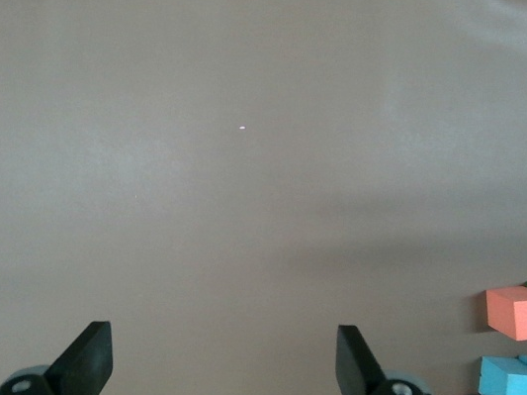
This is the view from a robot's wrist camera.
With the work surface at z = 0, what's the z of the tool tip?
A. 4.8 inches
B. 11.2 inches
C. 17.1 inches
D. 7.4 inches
C
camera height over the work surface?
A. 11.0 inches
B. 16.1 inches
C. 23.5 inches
C
